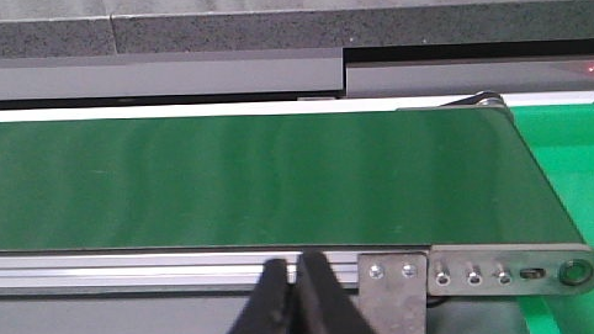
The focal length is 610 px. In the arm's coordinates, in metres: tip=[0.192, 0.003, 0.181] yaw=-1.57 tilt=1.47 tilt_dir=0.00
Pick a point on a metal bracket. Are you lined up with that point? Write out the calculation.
Metal bracket: pixel (394, 298)
Spot straight below the gripper: below the picture
Error right in the picture: about 0.044 m
Error up in the picture: about 0.146 m
Picture right, in the arm's axes = (cos(yaw), sin(yaw)) = (cos(-1.57), sin(-1.57)) = (0.001, -1.000)
Picture up, in the arm's axes = (-sin(yaw), cos(yaw)) = (1.000, 0.001)
Move = error right * picture right + error up * picture up = 0.044 * (0.001, -1.000) + 0.146 * (1.000, 0.001) = (0.146, -0.044) m
Goal = tip + move = (0.192, 0.003) + (0.146, -0.044) = (0.338, -0.041) m
Distance to move = sqrt(0.146^2 + (-0.044)^2) = 0.152 m
Lined up (within 0.02 m)? 0.152 >= 0.02, so no
